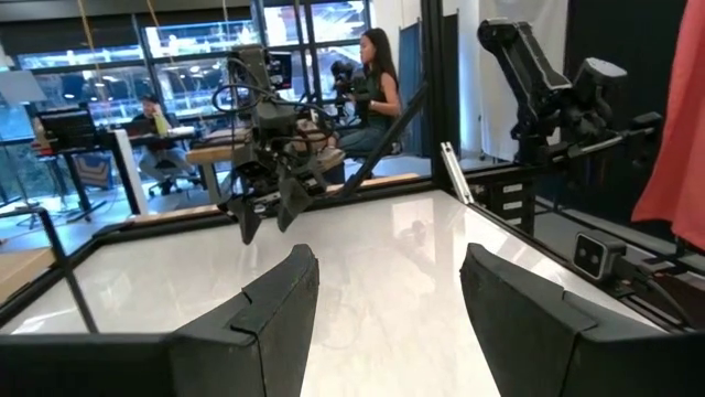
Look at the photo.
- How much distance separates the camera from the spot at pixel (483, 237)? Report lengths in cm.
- The depth is 46.8cm.
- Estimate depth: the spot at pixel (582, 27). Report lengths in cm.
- Close to 222.4cm.
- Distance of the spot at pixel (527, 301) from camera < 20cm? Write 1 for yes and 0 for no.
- 1
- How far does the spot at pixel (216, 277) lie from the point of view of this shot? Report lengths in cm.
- Roughly 45.8cm.
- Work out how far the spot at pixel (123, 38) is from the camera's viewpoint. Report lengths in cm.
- Approximately 326.1cm.
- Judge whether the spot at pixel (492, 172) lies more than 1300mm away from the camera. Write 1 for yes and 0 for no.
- 0
